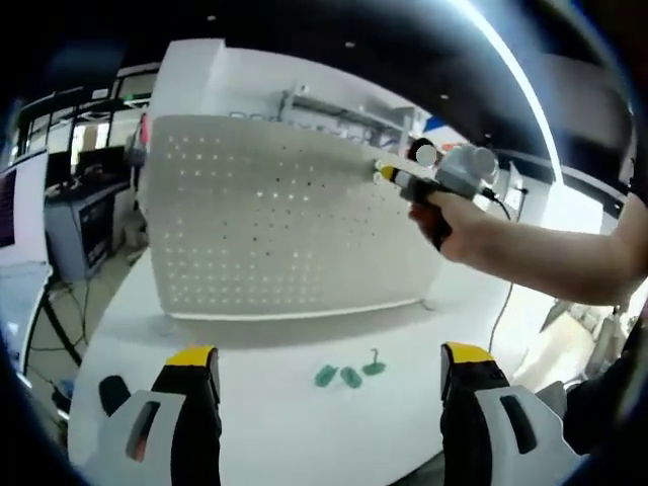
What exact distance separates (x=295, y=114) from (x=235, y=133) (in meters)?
2.571

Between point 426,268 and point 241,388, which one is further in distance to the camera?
point 426,268

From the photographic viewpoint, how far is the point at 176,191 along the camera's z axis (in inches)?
10.32

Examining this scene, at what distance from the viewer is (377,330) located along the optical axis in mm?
461

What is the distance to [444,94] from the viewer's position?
7.546 feet

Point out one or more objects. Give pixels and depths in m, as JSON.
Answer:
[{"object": "white worktop", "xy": [263, 405], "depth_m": 0.242}, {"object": "mounting plate", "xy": [273, 223], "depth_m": 0.347}]

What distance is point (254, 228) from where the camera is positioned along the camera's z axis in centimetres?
33.8

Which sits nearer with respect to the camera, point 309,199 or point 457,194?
point 457,194

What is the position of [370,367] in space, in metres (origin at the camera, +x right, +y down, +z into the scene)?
(0.080, 0.225, 0.355)

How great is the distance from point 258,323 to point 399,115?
3.249m

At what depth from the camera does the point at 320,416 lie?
24.5 centimetres

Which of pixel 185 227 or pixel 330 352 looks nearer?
pixel 185 227

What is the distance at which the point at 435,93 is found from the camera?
7.761 feet

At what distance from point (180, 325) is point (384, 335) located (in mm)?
433

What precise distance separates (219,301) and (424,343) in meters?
0.458

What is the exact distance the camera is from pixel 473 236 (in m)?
0.199

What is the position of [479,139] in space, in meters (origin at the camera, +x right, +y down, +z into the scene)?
(3.148, -2.236, 3.222)

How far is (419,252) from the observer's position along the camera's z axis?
20.42 inches
